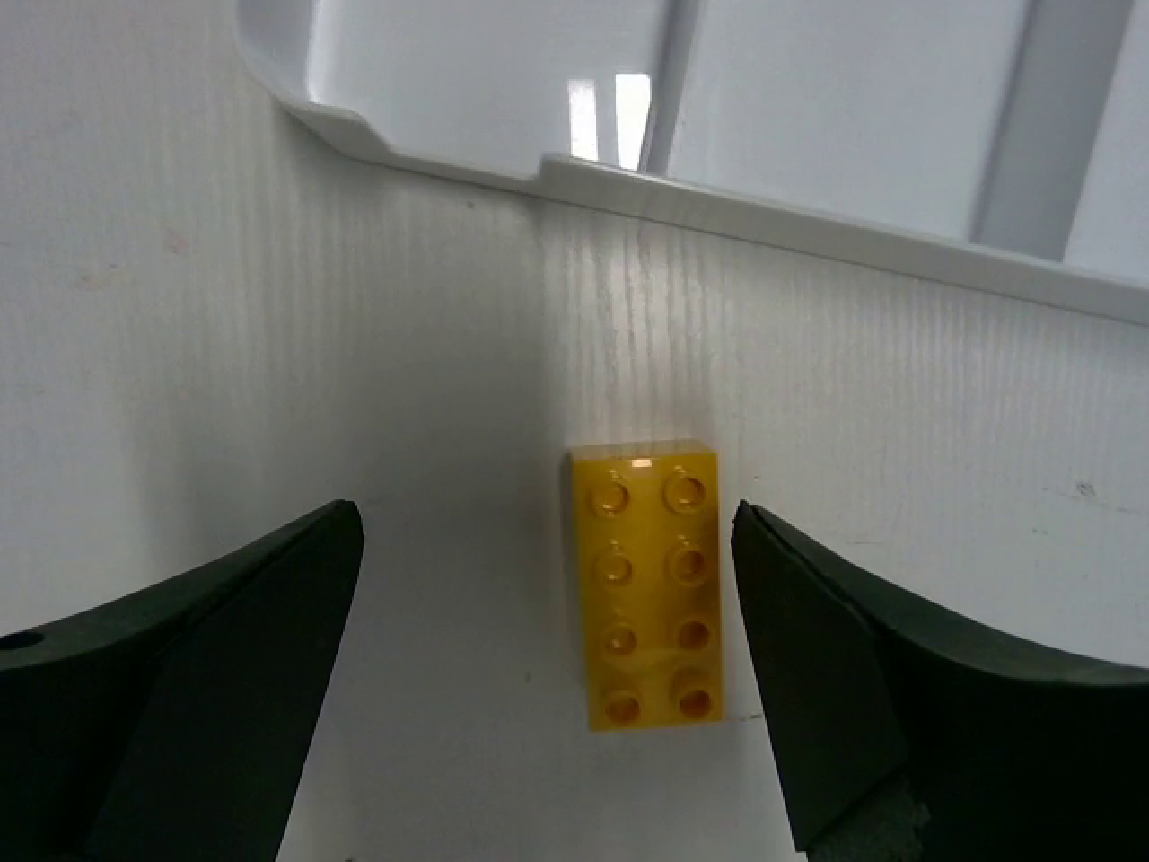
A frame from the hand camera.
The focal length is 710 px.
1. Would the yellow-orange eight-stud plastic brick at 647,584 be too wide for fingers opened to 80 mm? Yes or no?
no
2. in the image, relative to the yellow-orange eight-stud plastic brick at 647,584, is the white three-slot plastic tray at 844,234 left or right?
right
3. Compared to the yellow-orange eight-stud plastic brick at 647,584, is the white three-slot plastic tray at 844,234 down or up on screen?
up
